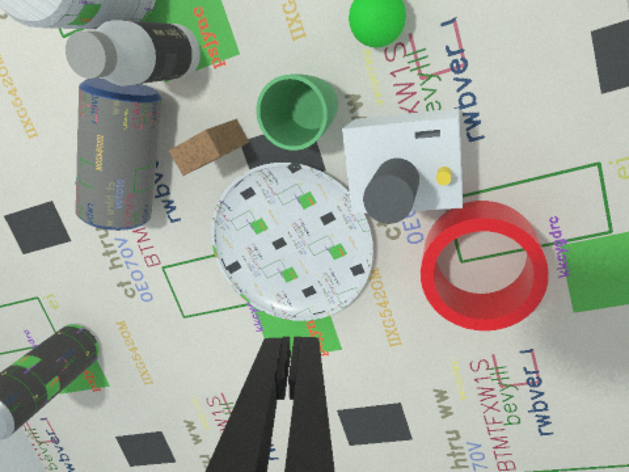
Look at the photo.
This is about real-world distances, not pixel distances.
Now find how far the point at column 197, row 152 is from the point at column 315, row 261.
15.0 cm

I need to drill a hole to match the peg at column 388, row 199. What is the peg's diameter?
3.3 cm

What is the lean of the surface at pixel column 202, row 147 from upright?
90 degrees

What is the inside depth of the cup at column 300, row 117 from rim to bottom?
5.5 cm

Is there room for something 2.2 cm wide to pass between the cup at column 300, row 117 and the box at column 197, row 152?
Yes

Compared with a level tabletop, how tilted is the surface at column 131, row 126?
50 degrees

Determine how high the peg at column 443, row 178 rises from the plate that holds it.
1.6 cm

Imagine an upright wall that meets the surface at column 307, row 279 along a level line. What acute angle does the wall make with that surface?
90 degrees

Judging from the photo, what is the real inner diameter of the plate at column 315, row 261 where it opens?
15.0 cm

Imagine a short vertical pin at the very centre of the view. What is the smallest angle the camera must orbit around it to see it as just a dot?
25 degrees

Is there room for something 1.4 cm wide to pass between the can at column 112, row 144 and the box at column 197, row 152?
Yes

